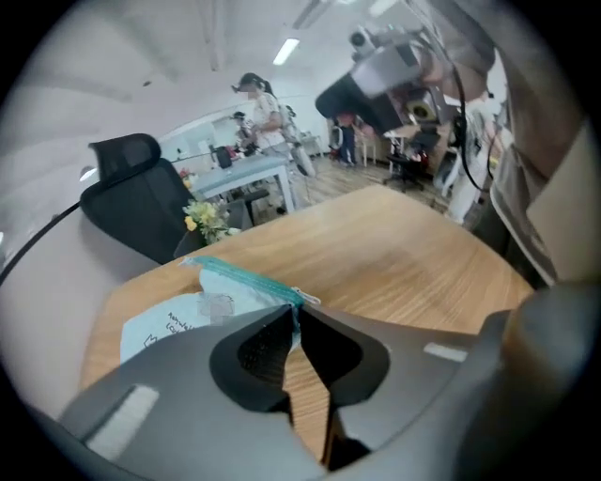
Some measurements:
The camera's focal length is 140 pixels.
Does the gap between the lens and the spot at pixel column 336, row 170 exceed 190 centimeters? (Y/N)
Y

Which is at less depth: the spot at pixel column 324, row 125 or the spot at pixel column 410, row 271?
the spot at pixel column 410, row 271

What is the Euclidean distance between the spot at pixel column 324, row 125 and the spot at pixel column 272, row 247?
595.9 centimeters

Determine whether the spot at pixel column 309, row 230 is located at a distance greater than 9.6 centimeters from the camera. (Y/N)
Y

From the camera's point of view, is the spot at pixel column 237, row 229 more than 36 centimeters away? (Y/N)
Y

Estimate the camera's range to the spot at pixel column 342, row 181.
246.5 centimeters

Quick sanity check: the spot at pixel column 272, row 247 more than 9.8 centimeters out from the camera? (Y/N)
Y

